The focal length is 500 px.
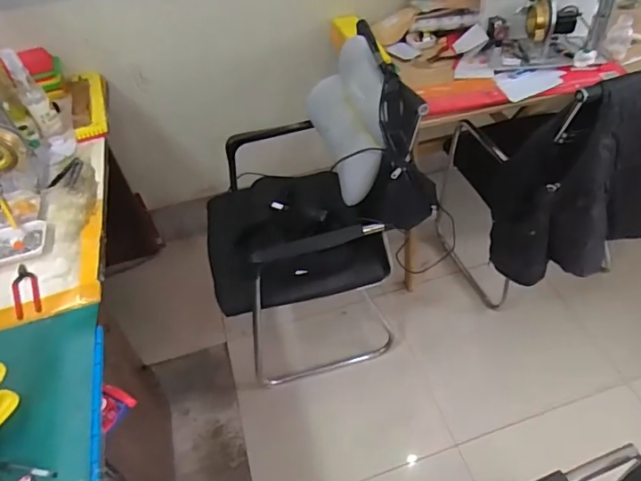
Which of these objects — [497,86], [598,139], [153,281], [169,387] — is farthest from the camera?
[153,281]

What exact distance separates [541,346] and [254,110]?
4.436ft

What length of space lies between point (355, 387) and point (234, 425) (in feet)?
1.30

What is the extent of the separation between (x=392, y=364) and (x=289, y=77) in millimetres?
1119

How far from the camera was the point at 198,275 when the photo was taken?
193.7 centimetres

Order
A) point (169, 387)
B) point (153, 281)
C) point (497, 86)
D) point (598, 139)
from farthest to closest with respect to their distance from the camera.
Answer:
point (153, 281) > point (169, 387) > point (497, 86) > point (598, 139)

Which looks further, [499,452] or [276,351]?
[276,351]

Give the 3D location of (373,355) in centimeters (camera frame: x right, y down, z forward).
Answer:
(16.7, 36.0, 155.0)

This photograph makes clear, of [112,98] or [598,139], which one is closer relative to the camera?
[598,139]

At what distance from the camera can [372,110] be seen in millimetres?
1210

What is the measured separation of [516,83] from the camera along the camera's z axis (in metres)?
1.41

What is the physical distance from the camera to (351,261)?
4.378 feet

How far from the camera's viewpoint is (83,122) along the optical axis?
139.2 centimetres

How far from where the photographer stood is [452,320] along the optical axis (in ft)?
5.59

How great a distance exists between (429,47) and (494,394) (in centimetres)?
114.3

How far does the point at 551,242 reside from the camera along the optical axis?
121.9 centimetres

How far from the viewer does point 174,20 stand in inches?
65.97

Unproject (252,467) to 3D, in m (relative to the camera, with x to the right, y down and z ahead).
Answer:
(-0.197, 0.660, 1.469)

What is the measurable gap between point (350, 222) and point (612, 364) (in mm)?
1015

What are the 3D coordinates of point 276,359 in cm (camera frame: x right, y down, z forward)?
(-14.3, 39.1, 165.5)

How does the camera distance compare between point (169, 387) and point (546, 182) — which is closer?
point (546, 182)

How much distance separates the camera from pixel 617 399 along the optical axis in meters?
1.40

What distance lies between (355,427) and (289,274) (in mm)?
508
